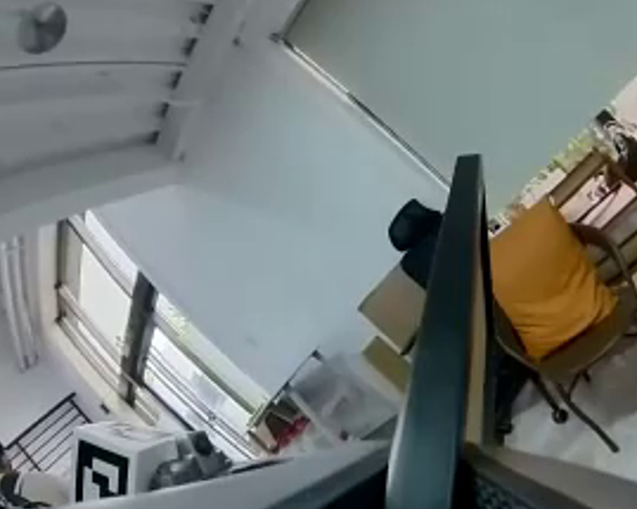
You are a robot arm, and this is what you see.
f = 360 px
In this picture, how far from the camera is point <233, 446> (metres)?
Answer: 4.458 m
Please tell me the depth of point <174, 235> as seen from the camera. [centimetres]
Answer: 311.7 cm
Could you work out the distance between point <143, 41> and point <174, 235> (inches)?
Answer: 61.5 in
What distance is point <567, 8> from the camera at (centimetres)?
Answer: 137.3 cm
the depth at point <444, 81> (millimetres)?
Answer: 1862 mm
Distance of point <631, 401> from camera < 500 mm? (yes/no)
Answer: no
